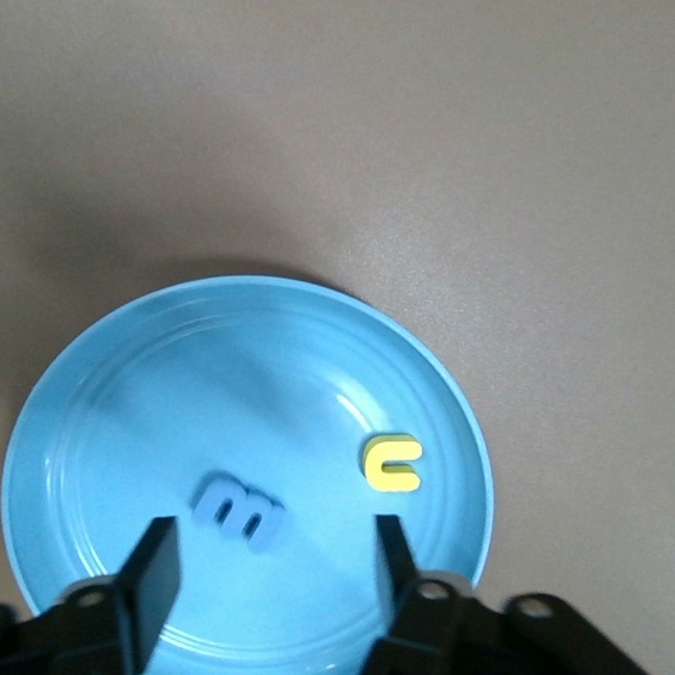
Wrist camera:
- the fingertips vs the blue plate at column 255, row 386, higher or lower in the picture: lower
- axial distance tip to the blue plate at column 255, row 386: 2.7 in
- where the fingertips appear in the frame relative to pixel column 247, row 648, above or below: above
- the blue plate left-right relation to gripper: left
